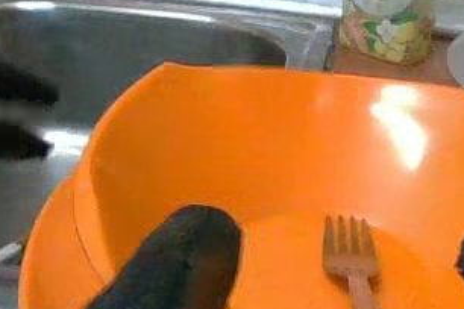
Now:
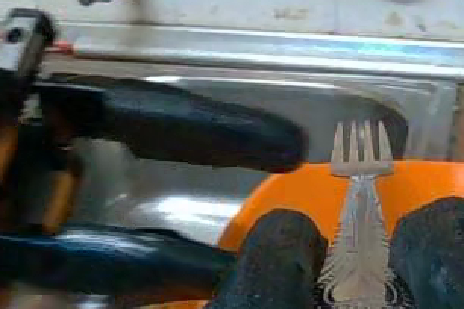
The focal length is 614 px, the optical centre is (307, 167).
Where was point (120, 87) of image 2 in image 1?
moved
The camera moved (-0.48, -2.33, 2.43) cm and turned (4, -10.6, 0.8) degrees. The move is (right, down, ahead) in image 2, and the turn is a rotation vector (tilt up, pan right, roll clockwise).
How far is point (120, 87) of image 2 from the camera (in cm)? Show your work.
Same point in image 1: it moved, so can't triangulate
Depth by eye ≈ 17.7 cm
